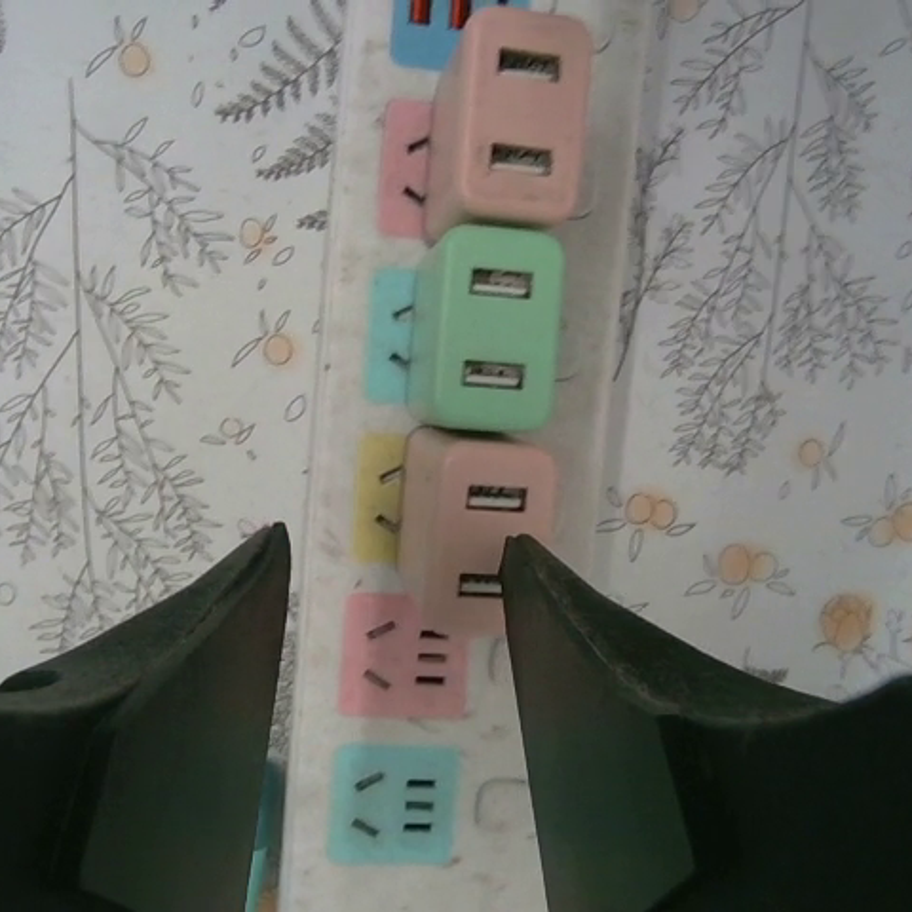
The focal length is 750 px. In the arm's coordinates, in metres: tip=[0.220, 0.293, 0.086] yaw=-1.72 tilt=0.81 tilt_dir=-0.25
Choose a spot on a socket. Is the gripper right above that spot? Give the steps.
Socket: pixel (337, 456)
Going straight down, the gripper lands at: (377, 516)
Offset right in the image ≈ -0.010 m
Offset up in the image ≈ 0.016 m
Image right, in the arm's axes = (cos(yaw), sin(yaw)) = (cos(-1.72), sin(-1.72)) = (-0.149, -0.989)
Image up, in the arm's axes = (-sin(yaw), cos(yaw)) = (0.989, -0.149)
Move = offset right × image right + offset up × image up = -0.010 × (-0.149, -0.989) + 0.016 × (0.989, -0.149) = (0.017, 0.008) m
New position = tip + move = (0.220, 0.293) + (0.017, 0.008) = (0.237, 0.301) m
Distance to move = √(0.017² + 0.008²) = 0.019 m
Lined up (within 0.02 m)? 0.019 < 0.02, so yes
